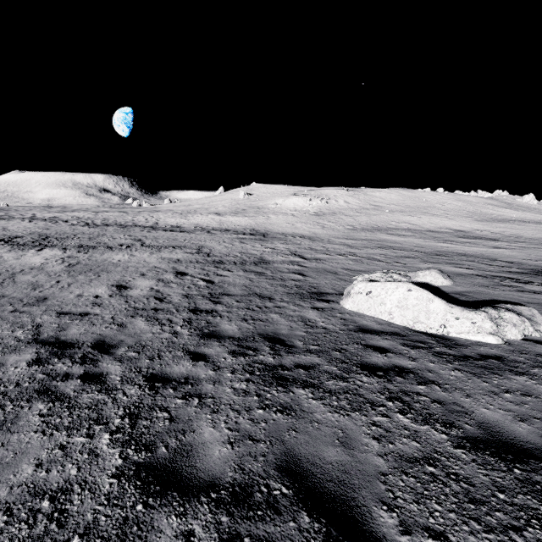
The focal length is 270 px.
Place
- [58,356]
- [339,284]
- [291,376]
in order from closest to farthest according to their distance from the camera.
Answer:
[291,376], [58,356], [339,284]

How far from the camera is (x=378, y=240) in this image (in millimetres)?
30547

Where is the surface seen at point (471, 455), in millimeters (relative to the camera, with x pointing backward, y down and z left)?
(-3305, 2246, -2442)

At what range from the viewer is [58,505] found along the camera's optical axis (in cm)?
271

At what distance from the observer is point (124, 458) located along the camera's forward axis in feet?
10.7

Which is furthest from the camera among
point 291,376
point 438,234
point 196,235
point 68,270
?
point 438,234

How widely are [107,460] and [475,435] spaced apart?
15.4 feet

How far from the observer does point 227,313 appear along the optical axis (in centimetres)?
877

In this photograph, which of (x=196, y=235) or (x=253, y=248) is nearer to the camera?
(x=253, y=248)

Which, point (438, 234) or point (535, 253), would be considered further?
point (438, 234)

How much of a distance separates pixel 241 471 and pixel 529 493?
3038 millimetres

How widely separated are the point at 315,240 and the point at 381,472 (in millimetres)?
26861

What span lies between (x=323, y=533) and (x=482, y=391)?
3.81m

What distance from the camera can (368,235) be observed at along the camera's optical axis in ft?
112

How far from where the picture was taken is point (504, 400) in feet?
14.3

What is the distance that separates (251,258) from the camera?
18.6 meters

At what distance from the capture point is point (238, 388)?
471cm

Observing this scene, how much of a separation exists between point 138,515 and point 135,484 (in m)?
0.37

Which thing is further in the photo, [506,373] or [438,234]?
[438,234]

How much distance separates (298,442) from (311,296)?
24.9 ft

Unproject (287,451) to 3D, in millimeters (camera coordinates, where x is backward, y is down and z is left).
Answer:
(-3355, 2239, -204)

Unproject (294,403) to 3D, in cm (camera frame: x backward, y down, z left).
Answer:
(-430, 210, -37)

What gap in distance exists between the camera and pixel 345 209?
173 ft
